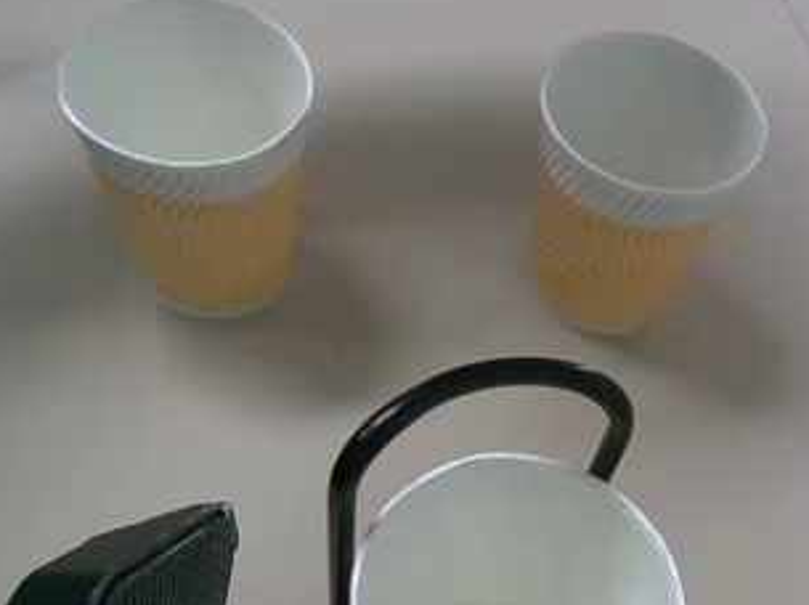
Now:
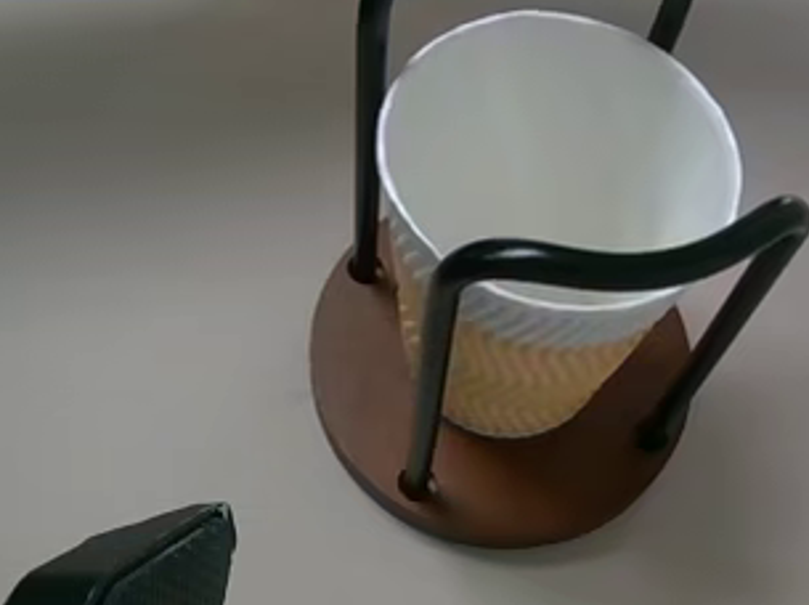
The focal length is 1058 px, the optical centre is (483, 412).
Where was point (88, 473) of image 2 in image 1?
out of view
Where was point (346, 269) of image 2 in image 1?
out of view
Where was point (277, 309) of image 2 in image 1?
out of view
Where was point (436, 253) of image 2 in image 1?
out of view
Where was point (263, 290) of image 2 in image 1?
out of view
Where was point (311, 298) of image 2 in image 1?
out of view
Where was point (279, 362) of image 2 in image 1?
out of view
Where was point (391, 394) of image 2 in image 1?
out of view
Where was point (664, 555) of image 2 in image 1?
out of view
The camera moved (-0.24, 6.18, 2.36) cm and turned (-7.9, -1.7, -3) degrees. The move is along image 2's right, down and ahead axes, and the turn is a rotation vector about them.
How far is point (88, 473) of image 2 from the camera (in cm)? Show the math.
Match in image 1: out of view, so can't triangulate
Depth: about 27.3 cm
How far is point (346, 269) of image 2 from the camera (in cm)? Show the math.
Match in image 1: out of view, so can't triangulate
Depth: about 29.4 cm
